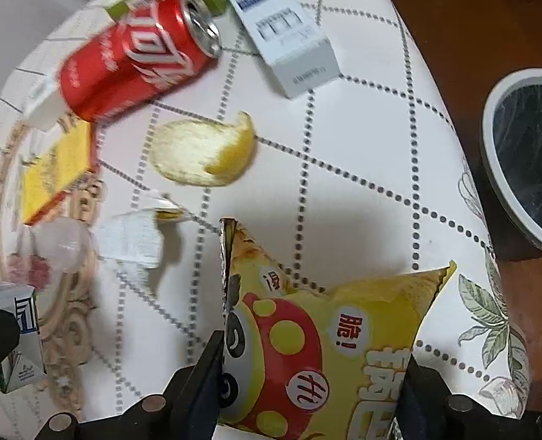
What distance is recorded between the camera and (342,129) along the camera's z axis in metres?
0.170

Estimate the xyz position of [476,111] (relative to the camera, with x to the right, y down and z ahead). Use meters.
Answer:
(0.406, -0.231, 0.560)

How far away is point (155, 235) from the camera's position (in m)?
0.151

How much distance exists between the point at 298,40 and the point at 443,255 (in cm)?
12.8

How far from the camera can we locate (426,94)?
16.0 cm

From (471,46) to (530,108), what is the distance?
38.3cm

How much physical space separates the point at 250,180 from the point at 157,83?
96 mm

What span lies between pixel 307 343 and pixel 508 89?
1.281ft

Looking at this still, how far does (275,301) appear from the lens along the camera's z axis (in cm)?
8.7

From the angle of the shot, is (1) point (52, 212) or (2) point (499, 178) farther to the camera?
(2) point (499, 178)

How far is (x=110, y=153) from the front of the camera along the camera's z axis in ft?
0.752

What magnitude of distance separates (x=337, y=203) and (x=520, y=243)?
37.0cm

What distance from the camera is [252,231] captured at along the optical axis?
0.565 ft

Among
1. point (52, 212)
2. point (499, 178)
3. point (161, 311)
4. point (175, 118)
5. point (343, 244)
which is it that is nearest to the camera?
point (343, 244)

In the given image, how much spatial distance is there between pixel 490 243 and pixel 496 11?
0.862m

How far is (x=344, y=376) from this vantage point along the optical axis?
8.0 cm

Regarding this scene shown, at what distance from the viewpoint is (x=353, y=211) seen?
15.7 cm

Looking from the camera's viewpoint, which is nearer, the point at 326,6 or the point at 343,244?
the point at 343,244

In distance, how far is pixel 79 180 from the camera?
0.749 feet

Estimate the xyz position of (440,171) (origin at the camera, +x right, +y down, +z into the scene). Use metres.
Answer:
(0.081, -0.025, 0.147)

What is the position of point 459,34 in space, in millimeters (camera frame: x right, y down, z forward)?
(427, -456, 613)

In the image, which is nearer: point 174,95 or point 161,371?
point 161,371

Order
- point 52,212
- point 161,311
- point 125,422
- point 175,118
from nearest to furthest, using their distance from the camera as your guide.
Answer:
point 125,422, point 161,311, point 175,118, point 52,212
